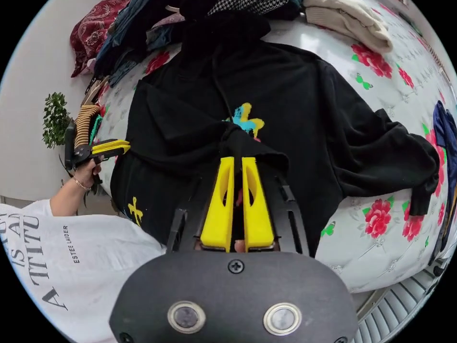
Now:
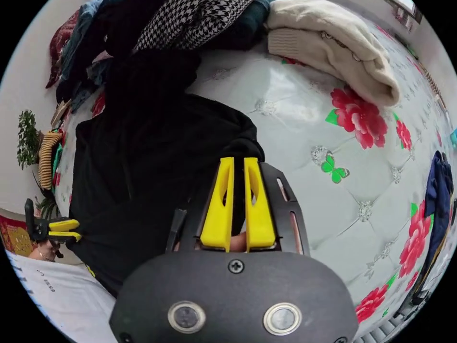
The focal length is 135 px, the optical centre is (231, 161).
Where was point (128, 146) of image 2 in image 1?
[220, 70]
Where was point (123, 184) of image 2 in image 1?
[218, 94]
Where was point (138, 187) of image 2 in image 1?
[236, 92]
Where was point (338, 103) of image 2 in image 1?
[356, 51]
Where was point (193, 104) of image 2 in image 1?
[270, 44]
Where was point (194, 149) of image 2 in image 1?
[280, 65]
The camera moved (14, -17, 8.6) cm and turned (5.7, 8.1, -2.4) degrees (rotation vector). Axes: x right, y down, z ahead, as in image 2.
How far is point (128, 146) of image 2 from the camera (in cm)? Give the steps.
Match in image 1: (220, 70)
Lens distortion: too large to triangulate
Depth ≈ 21.8 cm
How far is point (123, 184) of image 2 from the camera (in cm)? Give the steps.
Match in image 1: (218, 94)
Lens distortion: too large to triangulate
Depth ≈ 20.8 cm
